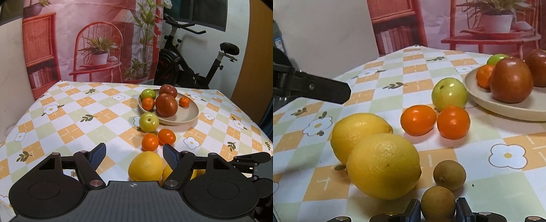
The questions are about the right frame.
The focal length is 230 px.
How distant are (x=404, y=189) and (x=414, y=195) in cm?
2.4

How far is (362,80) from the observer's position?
51.0 centimetres

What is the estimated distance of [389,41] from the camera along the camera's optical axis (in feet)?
3.099

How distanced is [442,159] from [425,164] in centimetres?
1.8

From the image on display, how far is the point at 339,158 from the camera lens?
21.4cm

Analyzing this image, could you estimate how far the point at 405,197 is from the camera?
0.186m

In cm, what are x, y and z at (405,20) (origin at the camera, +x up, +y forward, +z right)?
(38.4, 90.1, -2.4)

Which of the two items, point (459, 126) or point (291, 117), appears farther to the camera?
point (291, 117)

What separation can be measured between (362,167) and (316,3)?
1.307 metres

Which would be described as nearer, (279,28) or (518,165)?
(518,165)

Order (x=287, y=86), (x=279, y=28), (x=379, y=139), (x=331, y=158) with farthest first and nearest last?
1. (x=279, y=28)
2. (x=331, y=158)
3. (x=379, y=139)
4. (x=287, y=86)

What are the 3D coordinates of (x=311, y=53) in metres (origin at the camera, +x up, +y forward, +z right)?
(0.375, 1.284, -0.608)

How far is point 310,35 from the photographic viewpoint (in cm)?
123.4

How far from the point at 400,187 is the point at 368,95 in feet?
0.902

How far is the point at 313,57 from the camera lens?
129.7cm

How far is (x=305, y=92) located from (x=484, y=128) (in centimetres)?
19.3

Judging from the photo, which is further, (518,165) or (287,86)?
(518,165)

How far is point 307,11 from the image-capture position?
1.164 metres

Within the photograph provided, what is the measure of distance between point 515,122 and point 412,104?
15.5cm

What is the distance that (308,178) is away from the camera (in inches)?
9.33

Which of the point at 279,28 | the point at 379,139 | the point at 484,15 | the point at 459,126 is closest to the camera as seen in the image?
the point at 379,139

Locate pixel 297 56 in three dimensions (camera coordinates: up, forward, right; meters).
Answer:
(0.367, 1.290, -0.716)

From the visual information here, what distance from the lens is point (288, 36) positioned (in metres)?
1.224
